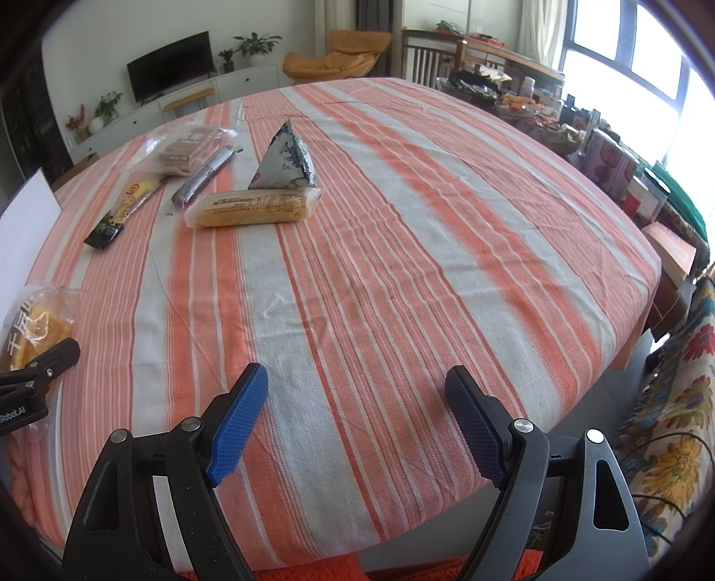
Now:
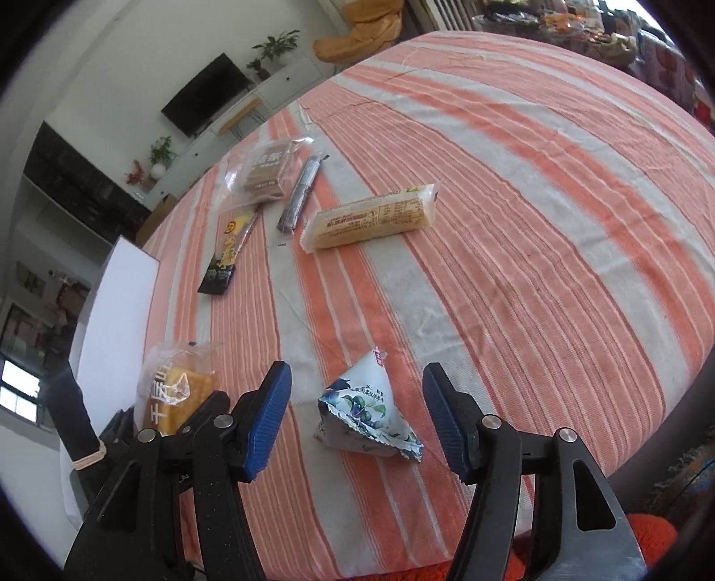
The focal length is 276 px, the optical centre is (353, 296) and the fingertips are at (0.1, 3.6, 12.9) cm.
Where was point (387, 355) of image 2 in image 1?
[229, 330]
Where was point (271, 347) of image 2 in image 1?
[128, 306]
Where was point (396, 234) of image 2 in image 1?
[272, 223]
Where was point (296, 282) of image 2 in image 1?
[169, 250]
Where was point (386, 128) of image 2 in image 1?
[303, 141]
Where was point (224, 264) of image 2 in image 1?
[114, 221]
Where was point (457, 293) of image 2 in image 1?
[310, 286]
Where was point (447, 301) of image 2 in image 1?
[298, 291]
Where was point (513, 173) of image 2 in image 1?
[400, 200]
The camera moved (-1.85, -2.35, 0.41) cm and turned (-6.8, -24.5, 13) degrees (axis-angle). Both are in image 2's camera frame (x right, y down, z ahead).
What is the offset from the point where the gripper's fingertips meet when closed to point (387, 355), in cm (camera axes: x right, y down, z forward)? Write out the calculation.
Same point in image 1: (229, 330)
Lens distortion: small
Without the rotation = (229, 330) rotated by (6.8, 24.5, -13) degrees = (360, 307)
Parallax in y = 307 − 355 = -48 px
Pixels from centre = 307 − 296 = 11 px
Depth = (focal length × move down − pixels from centre × move ahead) / parallax = (276 × (-2.35) − 11 × 0.41) / (-48) = (-648.6 − 4.51) / (-48) = -653.11 / (-48) = 13.6 cm
Right of the camera = (x − centre x) × depth / focal length = (387 − 353) × 13.6 / 276 = 1.7 cm
Down from the camera = (y − centre y) × depth / focal length = (355 − 296) × 13.6 / 276 = 2.9 cm
Offset = (right, down, depth) − fingertips = (1.7, 2.9, 13.6) − (0.1, 3.6, 12.9) = (1.6, -0.7, 0.7) cm
Is that point where the fingertips would close? maybe
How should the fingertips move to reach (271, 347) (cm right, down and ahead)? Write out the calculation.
Same point in image 1: (128, 306)
Lens distortion: too large to triangulate
Estimated depth ≈ 18.8 cm
Right of the camera ≈ -5.9 cm
Down from the camera ≈ 3.7 cm
Offset = (right, down, depth) − fingertips = (-5.9, 3.7, 18.8) − (0.1, 3.6, 12.9) = (-6.0, 0.1, 5.9) cm
Is that point where the fingertips would close? no
